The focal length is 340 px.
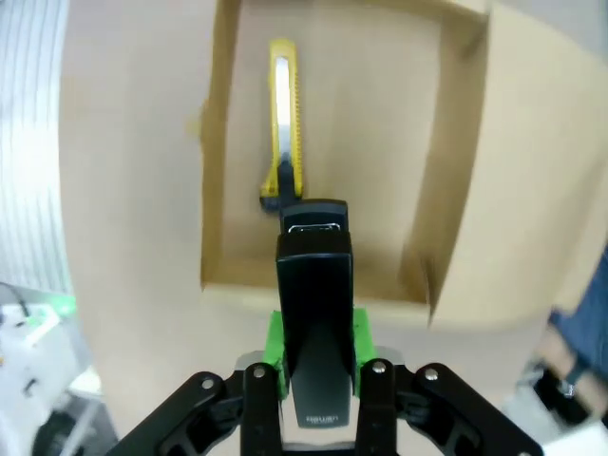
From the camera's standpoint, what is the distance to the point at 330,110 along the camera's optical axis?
28.1 cm

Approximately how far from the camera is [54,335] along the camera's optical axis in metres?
0.461

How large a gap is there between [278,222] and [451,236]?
152 mm

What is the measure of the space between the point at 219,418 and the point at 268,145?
0.236 meters

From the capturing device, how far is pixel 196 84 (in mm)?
270

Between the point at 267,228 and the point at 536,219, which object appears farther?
the point at 267,228

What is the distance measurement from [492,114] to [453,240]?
96 mm

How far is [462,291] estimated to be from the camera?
24.5cm

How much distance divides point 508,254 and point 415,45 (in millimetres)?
195

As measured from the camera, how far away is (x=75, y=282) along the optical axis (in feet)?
1.082

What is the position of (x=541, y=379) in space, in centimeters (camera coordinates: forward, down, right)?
(155.5, 84.5, 139.6)

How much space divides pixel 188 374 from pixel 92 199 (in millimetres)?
228

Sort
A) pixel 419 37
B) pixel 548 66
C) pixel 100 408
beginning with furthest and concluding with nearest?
pixel 100 408 → pixel 419 37 → pixel 548 66

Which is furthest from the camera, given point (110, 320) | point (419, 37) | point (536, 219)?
point (110, 320)

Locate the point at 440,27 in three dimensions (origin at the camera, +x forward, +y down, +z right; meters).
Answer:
(0.253, -0.189, 0.123)

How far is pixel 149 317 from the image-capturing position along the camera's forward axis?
1.132 ft

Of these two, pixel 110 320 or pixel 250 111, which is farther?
pixel 110 320

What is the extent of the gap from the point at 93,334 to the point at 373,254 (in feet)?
1.120

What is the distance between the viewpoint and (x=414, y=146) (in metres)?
0.292

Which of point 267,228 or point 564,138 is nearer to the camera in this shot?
point 564,138

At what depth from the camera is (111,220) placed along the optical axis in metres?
0.308

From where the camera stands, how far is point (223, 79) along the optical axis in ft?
0.779

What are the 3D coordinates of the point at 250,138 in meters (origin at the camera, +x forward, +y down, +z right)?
(0.288, -0.085, -0.046)
